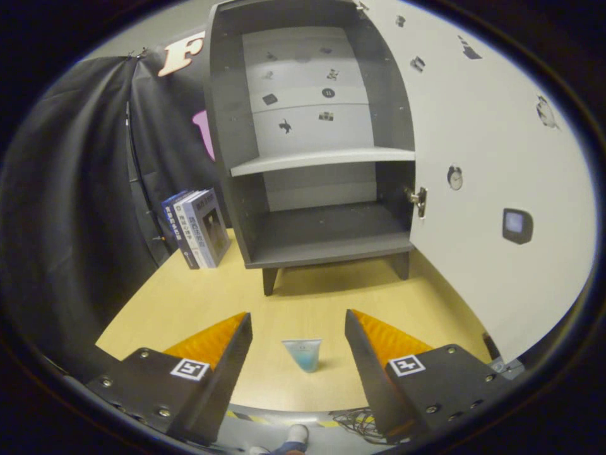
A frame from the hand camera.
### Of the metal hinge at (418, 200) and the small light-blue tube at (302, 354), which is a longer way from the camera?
The metal hinge.

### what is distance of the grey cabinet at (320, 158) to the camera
31.0 cm.

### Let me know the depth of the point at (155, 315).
39.6 cm.

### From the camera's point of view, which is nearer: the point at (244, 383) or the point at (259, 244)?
The point at (244, 383).

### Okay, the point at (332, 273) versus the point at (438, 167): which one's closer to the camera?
The point at (438, 167).

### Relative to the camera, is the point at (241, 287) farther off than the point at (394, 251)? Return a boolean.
True

